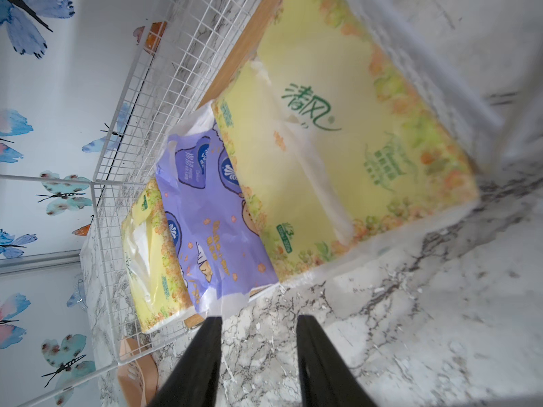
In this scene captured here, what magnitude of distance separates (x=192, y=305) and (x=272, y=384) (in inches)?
3.75

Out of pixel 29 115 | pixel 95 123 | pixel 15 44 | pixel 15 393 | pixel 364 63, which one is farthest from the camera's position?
pixel 15 393

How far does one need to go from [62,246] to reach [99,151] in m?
0.36

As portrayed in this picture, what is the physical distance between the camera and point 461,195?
0.262 ft

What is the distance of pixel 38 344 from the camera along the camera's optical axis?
52.7cm

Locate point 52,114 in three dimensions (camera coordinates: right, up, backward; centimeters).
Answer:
(-37.8, 14.3, -35.9)

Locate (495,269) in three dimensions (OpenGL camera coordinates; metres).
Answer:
(0.107, -0.029, -0.118)

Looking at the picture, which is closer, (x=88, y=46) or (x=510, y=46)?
(x=510, y=46)

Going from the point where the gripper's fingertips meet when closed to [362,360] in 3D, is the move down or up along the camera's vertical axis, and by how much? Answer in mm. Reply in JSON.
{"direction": "down", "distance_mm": 46}

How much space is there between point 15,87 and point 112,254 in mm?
301

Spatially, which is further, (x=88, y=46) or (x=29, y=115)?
(x=29, y=115)

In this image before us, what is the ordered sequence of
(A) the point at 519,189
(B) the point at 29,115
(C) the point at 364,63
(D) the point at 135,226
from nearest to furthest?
(C) the point at 364,63 < (A) the point at 519,189 < (D) the point at 135,226 < (B) the point at 29,115

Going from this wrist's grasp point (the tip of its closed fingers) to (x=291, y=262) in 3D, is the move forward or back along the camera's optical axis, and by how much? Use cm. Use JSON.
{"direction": "forward", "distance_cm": 2.6}

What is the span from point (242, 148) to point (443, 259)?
0.404 ft

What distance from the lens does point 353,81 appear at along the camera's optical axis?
0.10m

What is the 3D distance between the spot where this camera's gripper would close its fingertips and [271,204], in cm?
5.8

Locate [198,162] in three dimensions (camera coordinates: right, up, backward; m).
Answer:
(-0.054, 0.028, -0.163)

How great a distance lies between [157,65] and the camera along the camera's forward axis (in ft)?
1.09

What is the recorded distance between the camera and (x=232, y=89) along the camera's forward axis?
0.14 meters

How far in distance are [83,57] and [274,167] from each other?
15.83 inches

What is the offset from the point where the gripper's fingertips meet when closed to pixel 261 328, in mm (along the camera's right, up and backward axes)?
(-3, -56, -111)

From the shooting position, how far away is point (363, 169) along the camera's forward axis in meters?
0.10

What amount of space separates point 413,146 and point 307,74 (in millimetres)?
54

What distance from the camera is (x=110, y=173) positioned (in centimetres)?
45.6

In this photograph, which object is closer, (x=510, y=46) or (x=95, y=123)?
(x=510, y=46)

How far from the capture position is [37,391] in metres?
0.49

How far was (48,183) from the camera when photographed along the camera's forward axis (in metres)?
0.45
